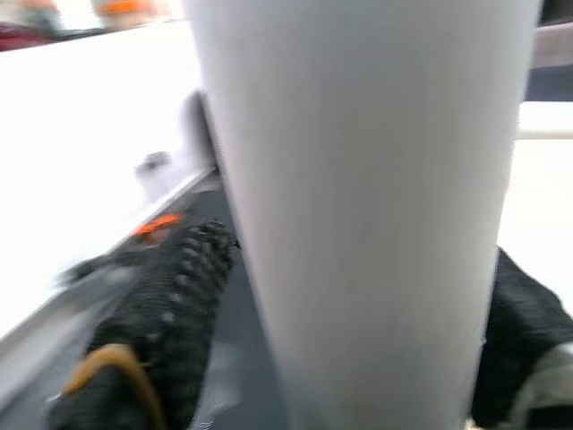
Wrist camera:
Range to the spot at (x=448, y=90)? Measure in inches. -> About 1.8 inches.
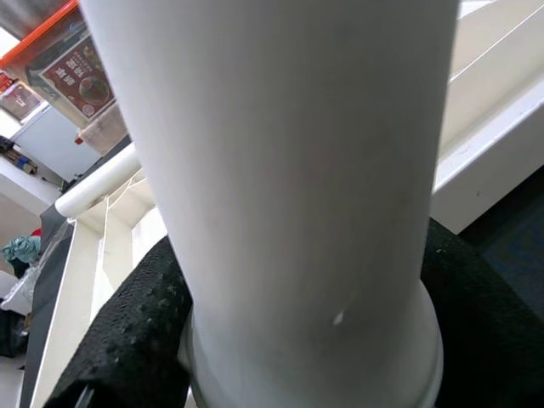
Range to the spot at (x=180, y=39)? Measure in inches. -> About 1.8 inches.
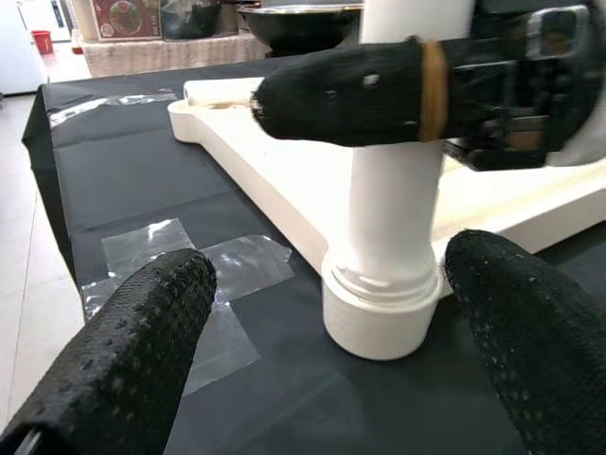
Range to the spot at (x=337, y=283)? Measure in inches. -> About 6.9 inches.
